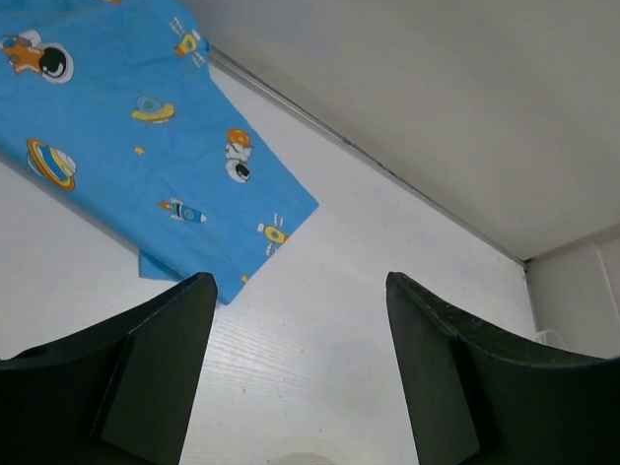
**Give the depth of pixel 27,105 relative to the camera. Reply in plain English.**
The camera is 36.4 cm from pixel 27,105.

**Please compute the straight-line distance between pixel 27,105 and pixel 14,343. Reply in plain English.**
Close to 21.8 cm.

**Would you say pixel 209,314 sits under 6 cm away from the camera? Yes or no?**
no

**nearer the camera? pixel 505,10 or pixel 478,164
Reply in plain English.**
Pixel 505,10 is in front.

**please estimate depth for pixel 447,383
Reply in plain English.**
Maybe 8.3 cm.

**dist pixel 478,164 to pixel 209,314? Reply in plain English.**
Just about 69.8 cm.

